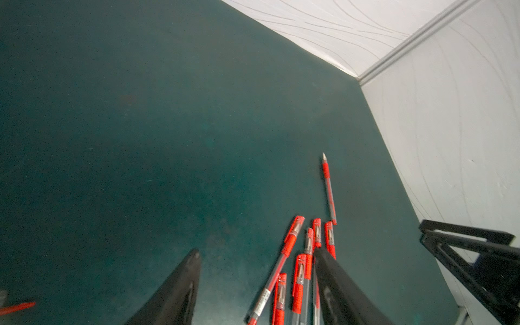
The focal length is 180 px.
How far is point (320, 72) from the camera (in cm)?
53.6
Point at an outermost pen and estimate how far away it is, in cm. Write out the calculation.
Pixel: (324, 163)
Opposite edges: (323, 153), (334, 224)
Apparent span = √((334 - 323)² + (224 - 153)²) = 72 px
Actual span ≈ 13.3 cm
Depth = focal length · actual span / apparent span = 180 · 13.3 / 72 = 33.2 cm
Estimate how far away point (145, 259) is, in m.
0.169
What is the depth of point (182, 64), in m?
0.271
